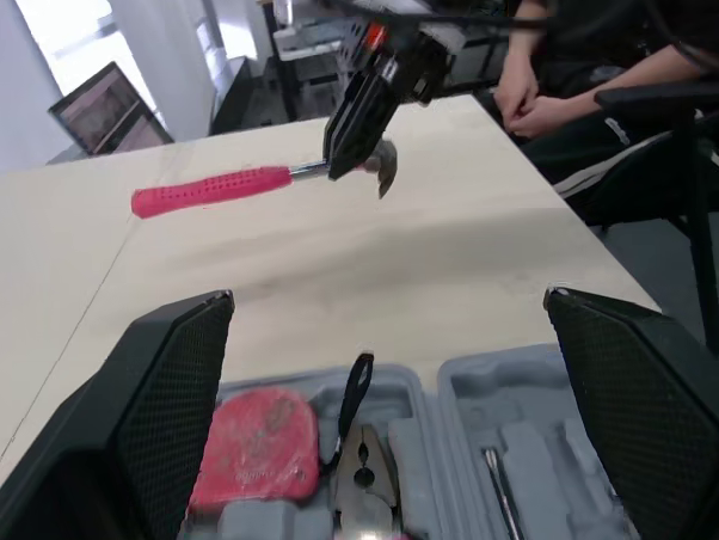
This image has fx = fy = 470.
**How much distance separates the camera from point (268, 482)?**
21.0 cm

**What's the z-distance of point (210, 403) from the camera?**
8.7 cm

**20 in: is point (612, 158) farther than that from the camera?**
Yes

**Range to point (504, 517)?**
18.6 cm

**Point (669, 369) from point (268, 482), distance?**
18.7 cm

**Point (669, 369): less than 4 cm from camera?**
No

